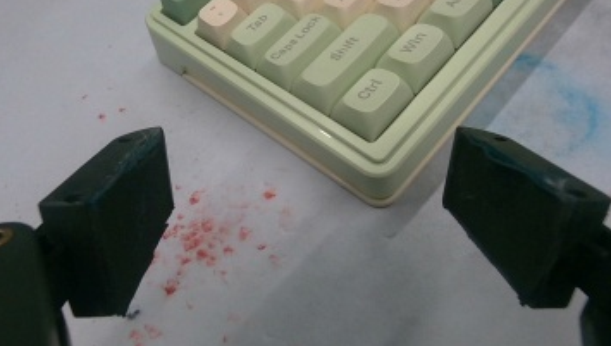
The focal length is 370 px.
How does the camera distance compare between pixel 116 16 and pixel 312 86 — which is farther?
pixel 116 16

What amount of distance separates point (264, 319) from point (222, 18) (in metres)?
0.115

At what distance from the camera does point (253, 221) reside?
141 millimetres

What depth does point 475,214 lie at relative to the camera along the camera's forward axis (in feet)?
0.299

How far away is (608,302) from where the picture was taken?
65 mm

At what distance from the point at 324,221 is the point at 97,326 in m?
0.092

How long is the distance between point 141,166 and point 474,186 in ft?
0.259

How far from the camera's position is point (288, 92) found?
0.449 ft

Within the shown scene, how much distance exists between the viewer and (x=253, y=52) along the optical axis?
0.466ft

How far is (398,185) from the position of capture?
0.127 metres

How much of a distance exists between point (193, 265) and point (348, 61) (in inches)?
3.63

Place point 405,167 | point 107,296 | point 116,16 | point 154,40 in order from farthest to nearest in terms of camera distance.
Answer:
point 116,16 → point 154,40 → point 405,167 → point 107,296

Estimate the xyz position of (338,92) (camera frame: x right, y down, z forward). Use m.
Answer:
(0.011, -0.027, 0.127)

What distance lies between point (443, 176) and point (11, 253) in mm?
122

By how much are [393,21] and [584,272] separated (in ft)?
0.326

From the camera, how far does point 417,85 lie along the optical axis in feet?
0.409

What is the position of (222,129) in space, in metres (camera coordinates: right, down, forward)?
(-0.037, -0.019, 0.166)

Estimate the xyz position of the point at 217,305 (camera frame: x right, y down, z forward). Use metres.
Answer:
(-0.030, 0.046, 0.128)

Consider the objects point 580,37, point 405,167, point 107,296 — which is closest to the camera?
point 107,296

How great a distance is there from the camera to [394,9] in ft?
0.441

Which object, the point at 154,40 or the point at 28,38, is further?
the point at 28,38

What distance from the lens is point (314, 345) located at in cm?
11.5

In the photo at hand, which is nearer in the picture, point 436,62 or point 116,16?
point 436,62
